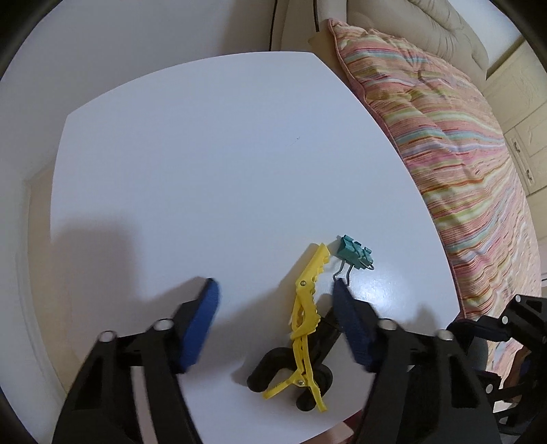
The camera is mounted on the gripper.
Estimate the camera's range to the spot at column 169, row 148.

14 centimeters

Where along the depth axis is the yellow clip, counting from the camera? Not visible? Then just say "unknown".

11 centimeters

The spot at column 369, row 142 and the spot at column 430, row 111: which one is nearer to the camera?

The spot at column 369, row 142

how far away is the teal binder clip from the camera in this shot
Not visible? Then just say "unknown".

14 centimeters

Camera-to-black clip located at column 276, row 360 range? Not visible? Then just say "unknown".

10 centimeters

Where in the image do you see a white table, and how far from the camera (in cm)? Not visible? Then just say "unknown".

column 205, row 170, 14 centimeters

